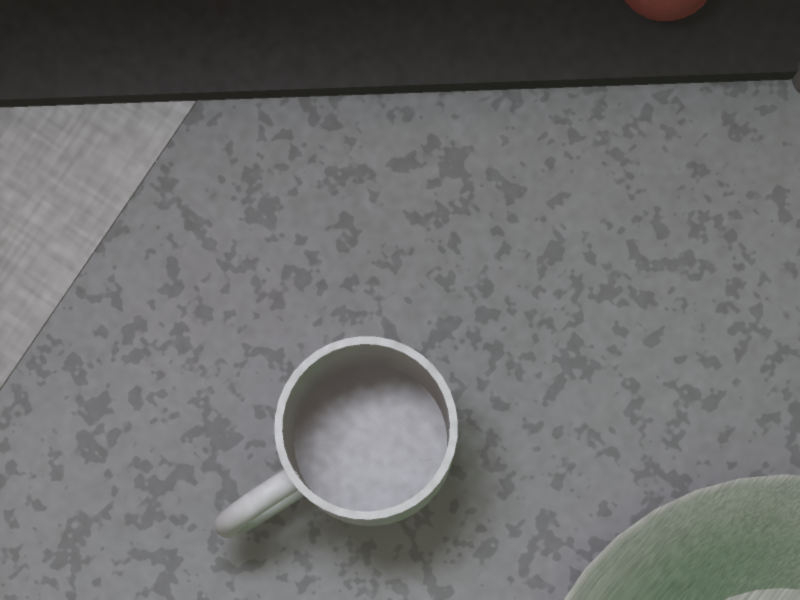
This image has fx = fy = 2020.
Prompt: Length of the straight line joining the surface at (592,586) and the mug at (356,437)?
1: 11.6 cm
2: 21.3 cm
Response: 1

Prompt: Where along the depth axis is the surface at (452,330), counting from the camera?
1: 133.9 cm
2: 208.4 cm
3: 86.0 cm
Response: 3

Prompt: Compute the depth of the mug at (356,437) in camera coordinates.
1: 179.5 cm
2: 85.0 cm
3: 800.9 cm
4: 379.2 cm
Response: 2

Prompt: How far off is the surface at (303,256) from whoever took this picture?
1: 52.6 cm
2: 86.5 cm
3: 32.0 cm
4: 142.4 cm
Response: 2

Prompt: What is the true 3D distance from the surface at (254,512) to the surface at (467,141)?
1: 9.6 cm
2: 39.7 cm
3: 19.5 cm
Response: 3

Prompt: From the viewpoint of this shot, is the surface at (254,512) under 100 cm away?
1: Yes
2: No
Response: 1

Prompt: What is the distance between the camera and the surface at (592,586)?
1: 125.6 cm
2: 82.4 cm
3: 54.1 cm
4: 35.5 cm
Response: 2

